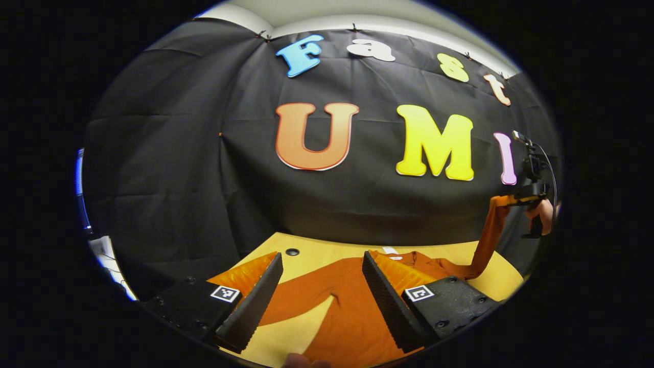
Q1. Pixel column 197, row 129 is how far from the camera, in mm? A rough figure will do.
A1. Around 526 millimetres.

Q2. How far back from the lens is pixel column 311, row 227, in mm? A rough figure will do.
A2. Around 683 millimetres.

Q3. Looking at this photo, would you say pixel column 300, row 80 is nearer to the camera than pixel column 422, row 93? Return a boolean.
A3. False

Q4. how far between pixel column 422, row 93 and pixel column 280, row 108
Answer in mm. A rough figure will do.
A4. Around 635 millimetres.

